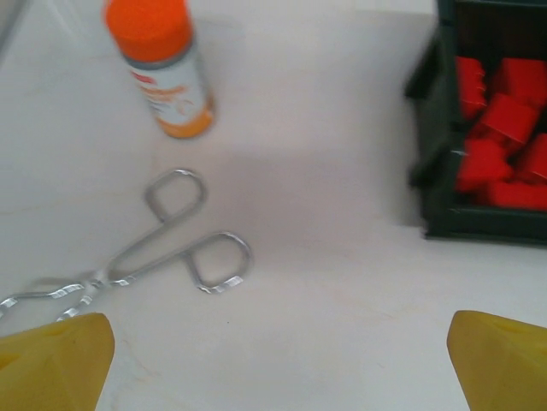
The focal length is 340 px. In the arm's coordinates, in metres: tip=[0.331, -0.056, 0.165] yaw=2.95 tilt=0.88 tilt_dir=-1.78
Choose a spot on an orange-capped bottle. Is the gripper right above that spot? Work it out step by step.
Orange-capped bottle: pixel (152, 30)
Going straight down, the gripper lands at: (275, 347)
Gap right in the picture ≈ -0.073 m
Gap up in the picture ≈ 0.169 m
Picture right, in the arm's axes = (cos(yaw), sin(yaw)) = (cos(2.95), sin(2.95)) = (-0.982, 0.190)
Picture up, in the arm's axes = (-sin(yaw), cos(yaw)) = (-0.190, -0.982)
Move = gap right × picture right + gap up × picture up = -0.073 × (-0.982, 0.190) + 0.169 × (-0.190, -0.982) = (0.040, -0.180) m
Target = tip + move = (0.331, -0.056) + (0.040, -0.180) = (0.371, -0.236) m
Distance to move = √(0.040² + (-0.180)²) = 0.184 m
Lined up (within 0.02 m)? 0.184 ≥ 0.02, so no
